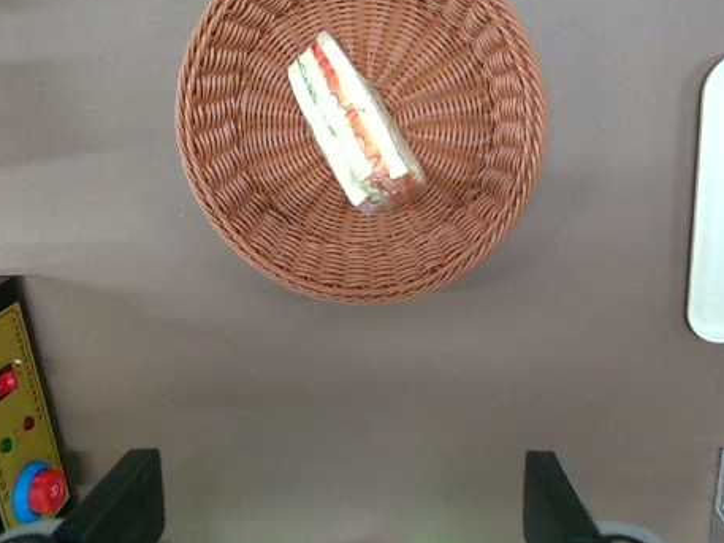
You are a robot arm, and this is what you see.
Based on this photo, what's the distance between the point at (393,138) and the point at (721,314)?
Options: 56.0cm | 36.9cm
36.9cm
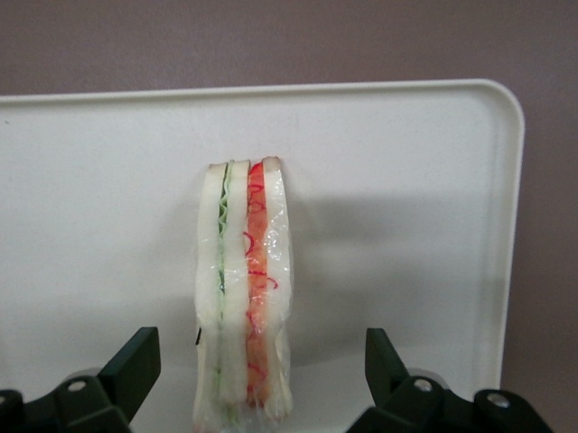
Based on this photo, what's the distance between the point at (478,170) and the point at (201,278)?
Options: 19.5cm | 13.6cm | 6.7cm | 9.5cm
19.5cm
